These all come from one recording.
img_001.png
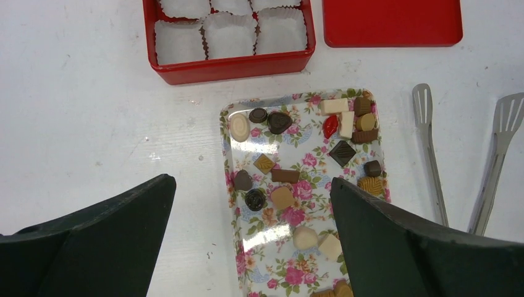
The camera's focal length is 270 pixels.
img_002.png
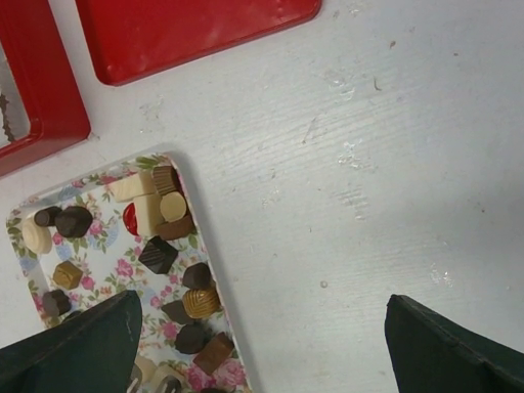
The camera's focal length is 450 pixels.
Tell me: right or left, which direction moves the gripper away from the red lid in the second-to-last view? Left.
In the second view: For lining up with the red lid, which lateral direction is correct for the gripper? Left.
